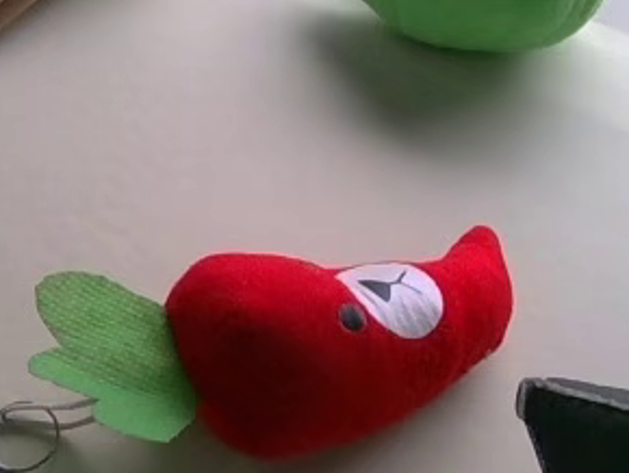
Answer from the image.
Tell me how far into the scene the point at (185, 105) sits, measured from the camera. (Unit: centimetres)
22.9 cm
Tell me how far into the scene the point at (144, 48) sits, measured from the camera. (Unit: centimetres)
23.8 cm
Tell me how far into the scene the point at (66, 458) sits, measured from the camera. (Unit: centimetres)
16.0 cm
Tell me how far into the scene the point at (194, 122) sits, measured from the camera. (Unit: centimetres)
22.6 cm
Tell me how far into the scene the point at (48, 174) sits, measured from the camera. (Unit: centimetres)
20.0 cm
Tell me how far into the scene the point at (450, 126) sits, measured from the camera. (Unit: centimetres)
25.3 cm
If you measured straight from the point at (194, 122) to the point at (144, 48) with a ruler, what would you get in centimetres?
3.0 cm
